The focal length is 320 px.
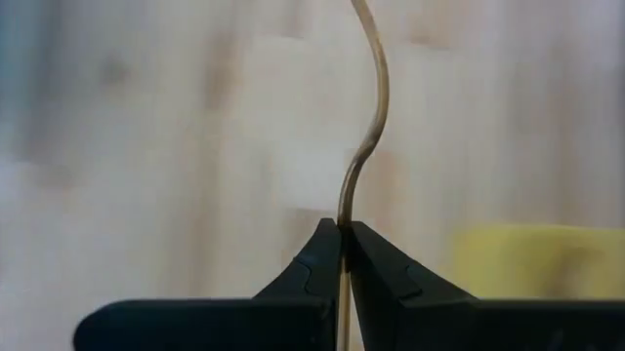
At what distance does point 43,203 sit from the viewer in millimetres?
203

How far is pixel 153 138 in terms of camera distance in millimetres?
218

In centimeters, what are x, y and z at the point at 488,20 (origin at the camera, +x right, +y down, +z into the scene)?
(15.2, -13.8, 27.4)

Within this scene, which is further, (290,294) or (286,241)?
(286,241)

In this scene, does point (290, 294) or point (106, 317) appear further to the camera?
point (290, 294)

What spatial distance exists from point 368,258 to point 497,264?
0.235 meters

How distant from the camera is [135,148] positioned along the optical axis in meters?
0.215

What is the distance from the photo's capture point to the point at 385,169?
24.8 centimetres

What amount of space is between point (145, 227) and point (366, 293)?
18.5cm

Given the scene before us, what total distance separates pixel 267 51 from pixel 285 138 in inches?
2.67

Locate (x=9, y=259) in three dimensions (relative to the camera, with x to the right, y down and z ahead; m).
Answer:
(-0.193, 0.051, 0.197)

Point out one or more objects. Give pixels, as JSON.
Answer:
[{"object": "thin gold fork handle", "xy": [378, 128]}]

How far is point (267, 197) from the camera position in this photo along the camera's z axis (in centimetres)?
23.0

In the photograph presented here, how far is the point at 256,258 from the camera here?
0.226 metres

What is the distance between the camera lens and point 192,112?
224 mm

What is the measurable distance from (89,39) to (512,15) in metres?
0.341

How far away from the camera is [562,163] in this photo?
278mm

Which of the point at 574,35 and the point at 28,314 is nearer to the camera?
the point at 28,314
